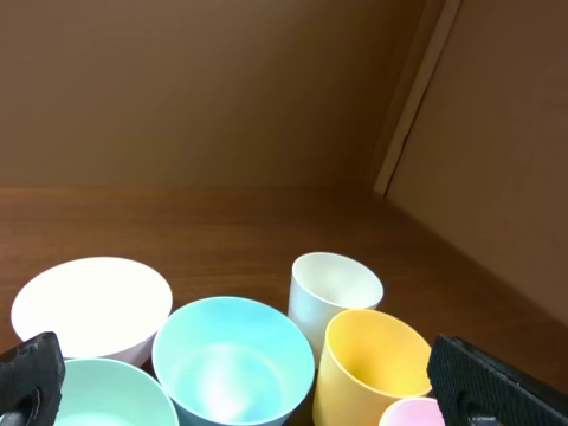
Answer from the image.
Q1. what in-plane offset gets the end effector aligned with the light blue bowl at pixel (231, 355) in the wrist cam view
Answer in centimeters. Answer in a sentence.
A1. Pointing the fingers straight at the light blue bowl at pixel (231, 355) calls for a shift of 2.2 centimeters to the left and 18.3 centimeters down.

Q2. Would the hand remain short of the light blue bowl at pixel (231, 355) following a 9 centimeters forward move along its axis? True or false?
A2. true

